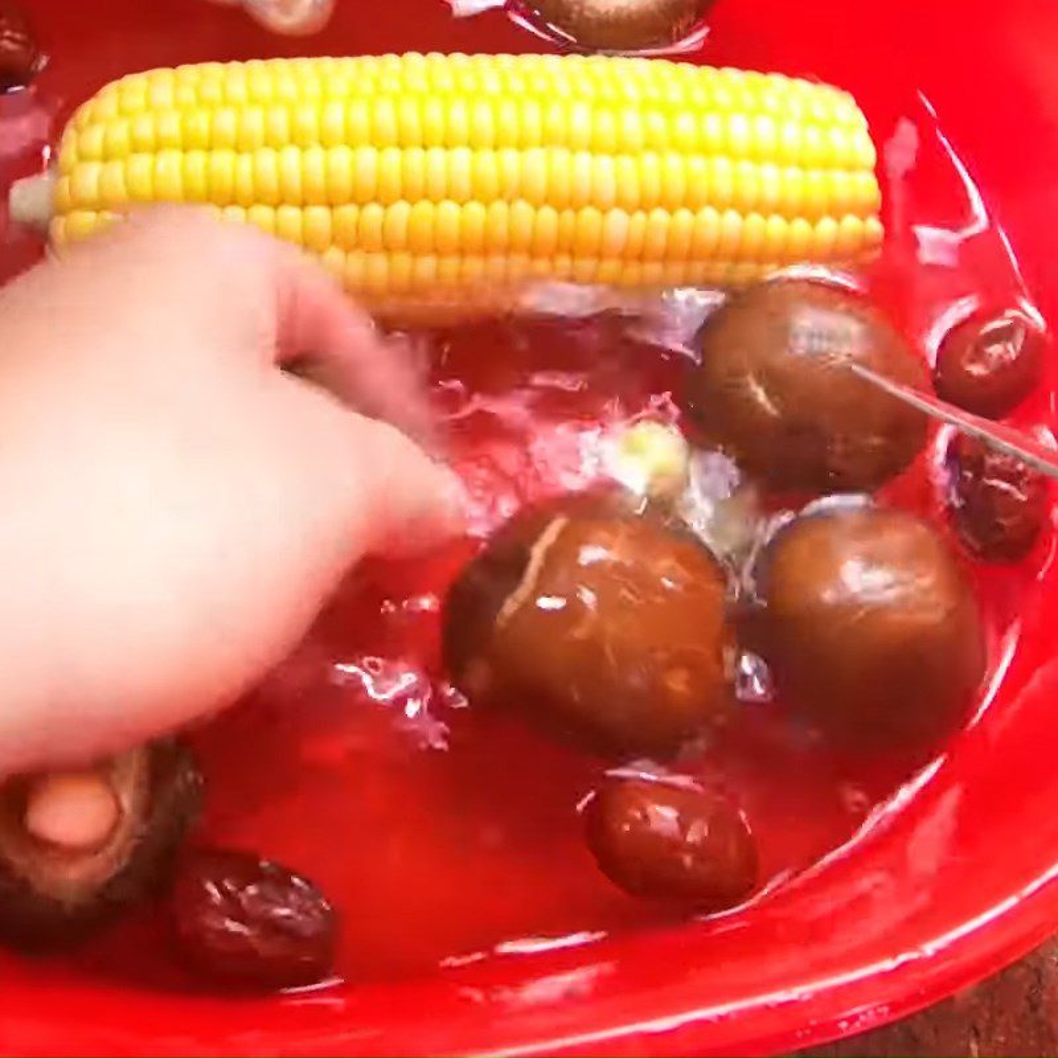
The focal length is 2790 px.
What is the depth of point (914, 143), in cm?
61.6
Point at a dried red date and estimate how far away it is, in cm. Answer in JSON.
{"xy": [672, 843], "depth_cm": 52.2}
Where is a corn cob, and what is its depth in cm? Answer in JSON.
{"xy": [487, 167], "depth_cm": 54.9}
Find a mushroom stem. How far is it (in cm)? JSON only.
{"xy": [72, 810], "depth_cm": 49.1}
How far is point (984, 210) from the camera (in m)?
0.613
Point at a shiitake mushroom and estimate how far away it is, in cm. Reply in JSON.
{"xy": [593, 627], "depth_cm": 52.0}
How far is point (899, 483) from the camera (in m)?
0.575
